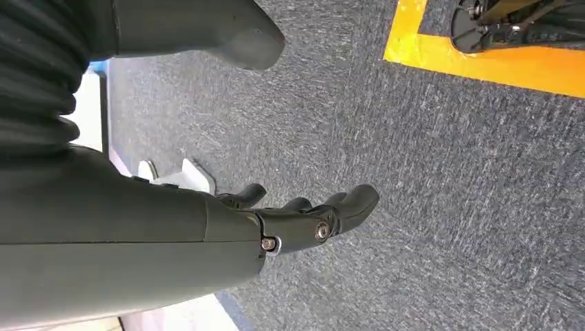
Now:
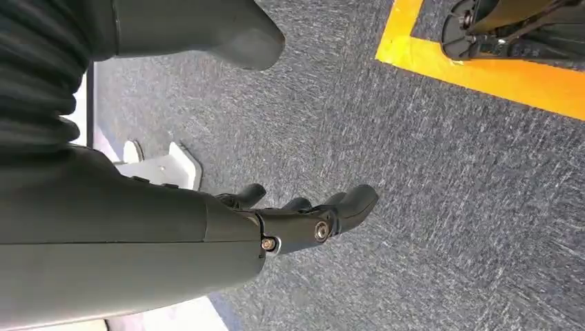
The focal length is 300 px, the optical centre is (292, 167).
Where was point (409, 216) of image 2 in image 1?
[431, 218]
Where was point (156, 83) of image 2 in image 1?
[167, 102]
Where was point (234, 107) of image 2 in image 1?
[244, 120]
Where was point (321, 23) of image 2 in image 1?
[326, 29]
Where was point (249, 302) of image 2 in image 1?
[270, 316]
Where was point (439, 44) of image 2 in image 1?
[448, 38]
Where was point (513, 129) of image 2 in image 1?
[536, 118]
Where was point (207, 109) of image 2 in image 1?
[218, 123]
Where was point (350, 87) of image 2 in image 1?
[360, 90]
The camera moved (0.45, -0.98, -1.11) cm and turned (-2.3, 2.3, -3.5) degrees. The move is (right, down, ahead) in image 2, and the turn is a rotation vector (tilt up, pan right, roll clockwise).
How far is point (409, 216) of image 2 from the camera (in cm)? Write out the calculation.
Same point in image 1: (431, 218)
Lens distortion: small
Without the rotation = (431, 218) rotated by (2.3, -2.3, 3.5) degrees = (413, 213)
Parallax in x = 413 - 409 = 4 px, too small to triangulate
Depth by eye ≈ 66.4 cm
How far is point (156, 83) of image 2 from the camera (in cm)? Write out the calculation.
Same point in image 1: (167, 102)
Lens distortion: small
Without the rotation = (167, 102) rotated by (2.3, -2.3, 3.5) degrees = (156, 80)
Parallax in y = 80 - 83 = -3 px, too small to triangulate
Depth by eye ≈ 161.3 cm
